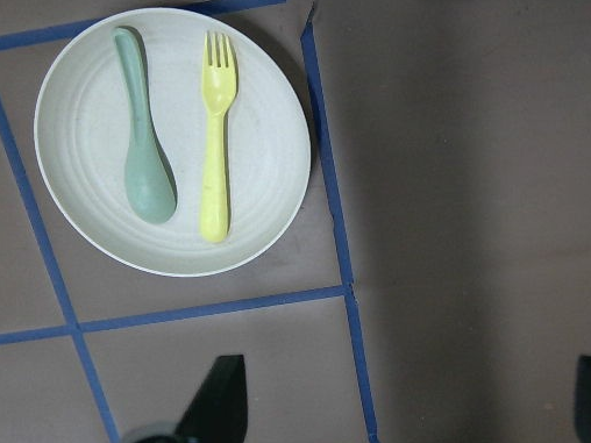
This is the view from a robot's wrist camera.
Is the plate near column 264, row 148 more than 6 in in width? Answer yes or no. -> yes
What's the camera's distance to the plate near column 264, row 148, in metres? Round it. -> 0.43
